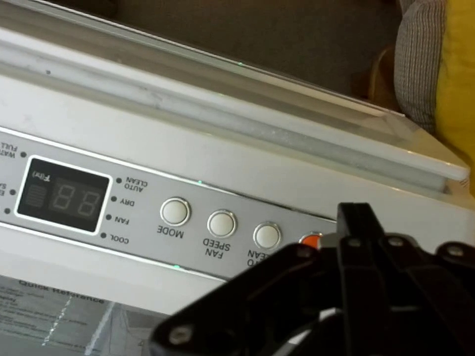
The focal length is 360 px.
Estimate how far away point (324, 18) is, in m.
0.964
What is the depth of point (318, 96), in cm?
32.3
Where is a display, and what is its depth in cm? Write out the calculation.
Location: (63, 191)
Endpoints: (55, 224), (70, 167)
Apparent size = sqrt((70 - 55)^2 + (224 - 167)^2) = 59 px
Physical size ≈ 3.1 cm
Depth = focal length * physical size / apparent size = 360 * 3.1 / 59 = 18.9 cm
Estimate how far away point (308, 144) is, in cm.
20.9
